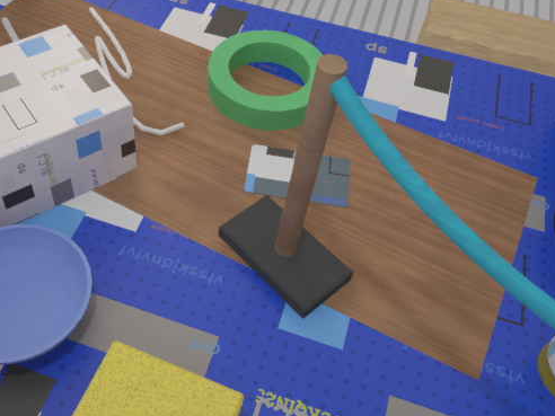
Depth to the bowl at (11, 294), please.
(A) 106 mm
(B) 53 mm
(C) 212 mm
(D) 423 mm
D
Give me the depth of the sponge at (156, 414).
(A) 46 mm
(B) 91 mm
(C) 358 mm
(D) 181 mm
C
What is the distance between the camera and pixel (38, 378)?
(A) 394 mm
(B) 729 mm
A
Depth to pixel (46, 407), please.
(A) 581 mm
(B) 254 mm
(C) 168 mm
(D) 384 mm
D
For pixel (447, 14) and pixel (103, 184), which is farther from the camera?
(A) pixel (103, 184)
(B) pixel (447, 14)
B
